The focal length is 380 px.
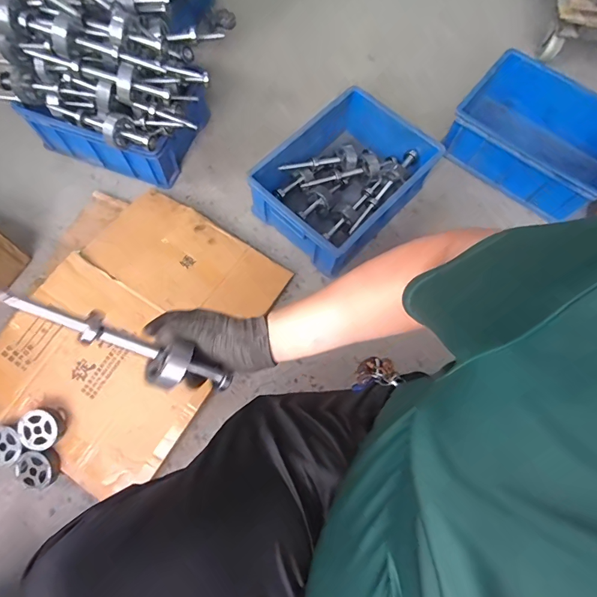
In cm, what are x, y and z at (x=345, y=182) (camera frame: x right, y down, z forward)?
(12.3, -31.2, 103.8)

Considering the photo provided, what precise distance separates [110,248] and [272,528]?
0.74 meters

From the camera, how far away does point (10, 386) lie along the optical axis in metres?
0.76

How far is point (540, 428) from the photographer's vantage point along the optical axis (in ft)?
0.59

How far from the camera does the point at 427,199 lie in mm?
1048

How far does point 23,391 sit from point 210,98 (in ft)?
3.06

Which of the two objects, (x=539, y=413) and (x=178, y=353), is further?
(x=178, y=353)

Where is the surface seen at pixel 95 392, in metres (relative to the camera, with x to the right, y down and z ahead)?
(-0.426, 0.196, 0.778)

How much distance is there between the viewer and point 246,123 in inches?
46.54

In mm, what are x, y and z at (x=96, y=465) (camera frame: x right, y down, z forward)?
(-408, 335, 749)

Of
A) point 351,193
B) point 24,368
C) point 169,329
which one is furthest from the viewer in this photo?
point 351,193

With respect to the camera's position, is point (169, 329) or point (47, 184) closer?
point (169, 329)

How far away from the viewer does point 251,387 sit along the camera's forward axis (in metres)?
0.86

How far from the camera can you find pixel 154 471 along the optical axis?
76.6 centimetres

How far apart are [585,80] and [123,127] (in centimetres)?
157.7

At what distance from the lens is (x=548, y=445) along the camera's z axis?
175mm

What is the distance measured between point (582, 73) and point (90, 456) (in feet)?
6.29

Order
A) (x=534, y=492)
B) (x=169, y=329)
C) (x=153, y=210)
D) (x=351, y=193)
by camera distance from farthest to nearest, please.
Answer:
1. (x=351, y=193)
2. (x=153, y=210)
3. (x=169, y=329)
4. (x=534, y=492)

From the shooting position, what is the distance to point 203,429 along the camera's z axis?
831 millimetres

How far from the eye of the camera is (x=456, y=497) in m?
0.21

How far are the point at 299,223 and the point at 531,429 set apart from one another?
0.73m

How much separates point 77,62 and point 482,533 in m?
0.99

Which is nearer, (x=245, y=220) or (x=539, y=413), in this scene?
(x=539, y=413)
